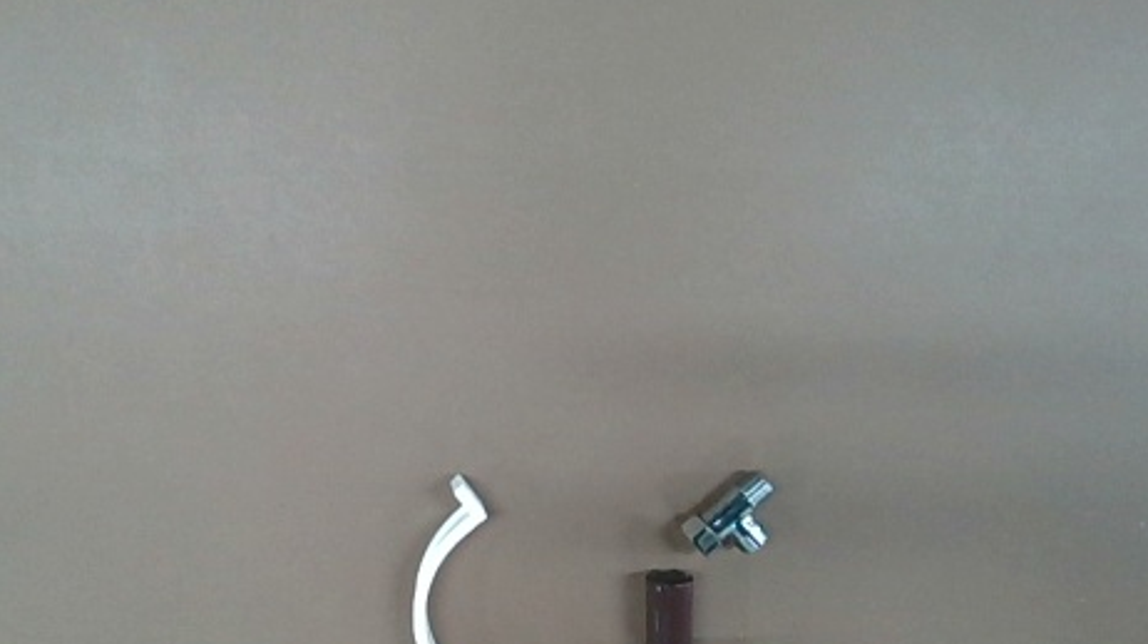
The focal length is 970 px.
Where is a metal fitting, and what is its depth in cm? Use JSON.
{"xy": [726, 523], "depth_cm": 58.4}
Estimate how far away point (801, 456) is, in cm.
59.6
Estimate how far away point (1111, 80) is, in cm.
55.4
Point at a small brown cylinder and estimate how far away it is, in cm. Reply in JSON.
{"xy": [669, 590], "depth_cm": 58.3}
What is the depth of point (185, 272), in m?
0.567
